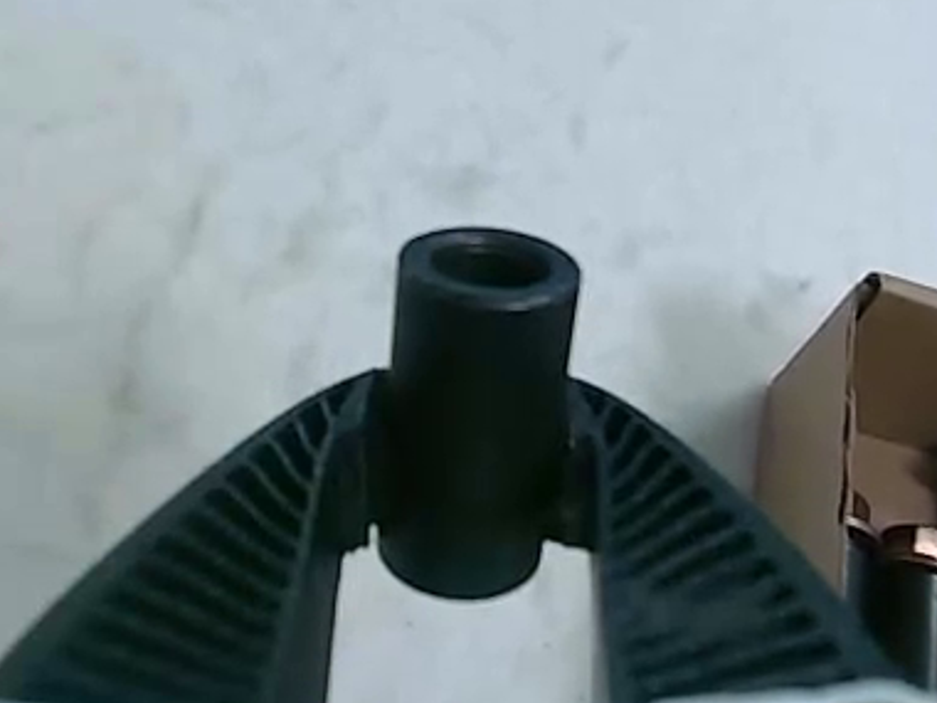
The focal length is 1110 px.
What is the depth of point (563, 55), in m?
0.306
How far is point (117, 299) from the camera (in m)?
0.238
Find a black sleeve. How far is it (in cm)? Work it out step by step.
Pixel: (479, 408)
Edge pixels: (452, 596), (500, 230)
Span in pixels = sqrt((500 - 452)**2 + (596 - 230)**2) = 369 px
Actual span ~ 4.3 cm
Depth = focal length * actual span / span in pixels = 1110 * 4.3 / 369 = 12.9 cm
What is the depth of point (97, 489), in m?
0.215
